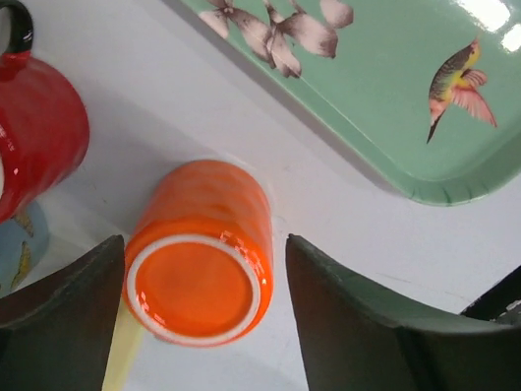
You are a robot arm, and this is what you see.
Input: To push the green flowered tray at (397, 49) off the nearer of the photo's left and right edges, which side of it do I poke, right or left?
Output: left
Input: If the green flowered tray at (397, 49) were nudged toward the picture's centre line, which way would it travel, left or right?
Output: left
